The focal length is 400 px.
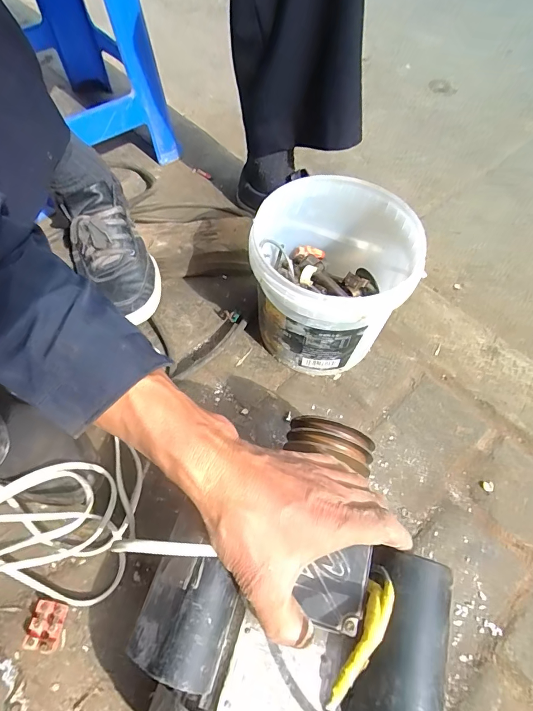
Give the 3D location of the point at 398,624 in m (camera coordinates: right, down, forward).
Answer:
(0.087, 0.178, 0.265)

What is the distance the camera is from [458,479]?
52.3 centimetres

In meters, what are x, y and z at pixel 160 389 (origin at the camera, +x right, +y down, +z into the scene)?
(-0.073, 0.023, 0.276)

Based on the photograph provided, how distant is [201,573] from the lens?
27.4cm

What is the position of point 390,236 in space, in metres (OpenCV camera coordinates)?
(0.168, -0.162, 0.543)

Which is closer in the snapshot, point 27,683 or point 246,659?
point 246,659

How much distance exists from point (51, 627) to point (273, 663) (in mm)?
276

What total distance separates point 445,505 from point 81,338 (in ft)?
1.541

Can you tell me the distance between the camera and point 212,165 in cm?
86.6

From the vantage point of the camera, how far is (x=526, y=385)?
1.955 feet

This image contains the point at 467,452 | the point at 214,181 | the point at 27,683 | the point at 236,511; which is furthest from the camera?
the point at 214,181

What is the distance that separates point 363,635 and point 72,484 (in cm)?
37.2

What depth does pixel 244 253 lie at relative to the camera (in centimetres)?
62.5

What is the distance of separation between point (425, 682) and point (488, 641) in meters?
0.263

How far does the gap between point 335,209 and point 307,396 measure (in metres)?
0.269

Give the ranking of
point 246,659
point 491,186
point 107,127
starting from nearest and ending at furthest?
point 246,659 → point 107,127 → point 491,186

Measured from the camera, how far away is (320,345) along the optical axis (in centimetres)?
50.4

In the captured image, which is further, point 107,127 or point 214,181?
point 214,181

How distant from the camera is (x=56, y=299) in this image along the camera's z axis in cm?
26.9

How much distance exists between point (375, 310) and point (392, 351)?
203 mm

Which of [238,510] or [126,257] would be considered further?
[126,257]

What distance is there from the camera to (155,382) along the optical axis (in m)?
0.278

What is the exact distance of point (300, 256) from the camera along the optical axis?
60.5 cm
